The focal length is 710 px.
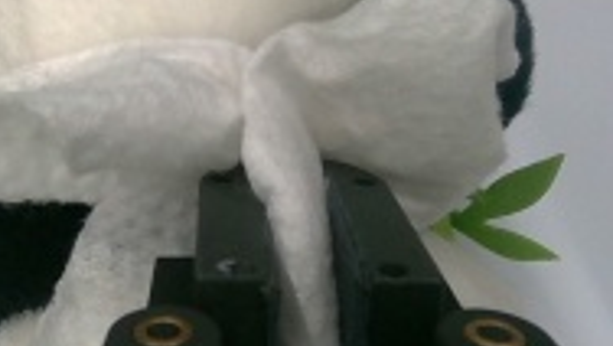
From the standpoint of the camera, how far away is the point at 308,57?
9.3cm

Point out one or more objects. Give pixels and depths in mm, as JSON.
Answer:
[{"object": "green leaf sprig", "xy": [503, 207], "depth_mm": 249}, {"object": "white wipe", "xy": [210, 119], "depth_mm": 92}]

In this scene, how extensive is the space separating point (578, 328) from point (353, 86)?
172 millimetres

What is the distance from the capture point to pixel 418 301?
76 millimetres

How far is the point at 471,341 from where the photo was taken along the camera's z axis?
0.233ft

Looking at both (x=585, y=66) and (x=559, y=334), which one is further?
(x=585, y=66)

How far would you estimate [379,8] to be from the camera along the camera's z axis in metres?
0.093

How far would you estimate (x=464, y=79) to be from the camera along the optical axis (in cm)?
9.5

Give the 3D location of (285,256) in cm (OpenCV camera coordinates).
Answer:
(-0.3, 1.0, 8.9)

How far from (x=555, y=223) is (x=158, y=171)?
186mm

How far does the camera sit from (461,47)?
0.303 ft

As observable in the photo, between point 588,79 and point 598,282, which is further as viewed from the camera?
point 588,79

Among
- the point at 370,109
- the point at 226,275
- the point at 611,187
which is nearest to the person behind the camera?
the point at 226,275

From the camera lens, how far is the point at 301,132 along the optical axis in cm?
9.6

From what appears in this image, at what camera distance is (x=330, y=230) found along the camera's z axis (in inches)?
3.70

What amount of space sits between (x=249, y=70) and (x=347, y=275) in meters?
0.030

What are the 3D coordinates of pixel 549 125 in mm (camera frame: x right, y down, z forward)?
(85, -17, 264)
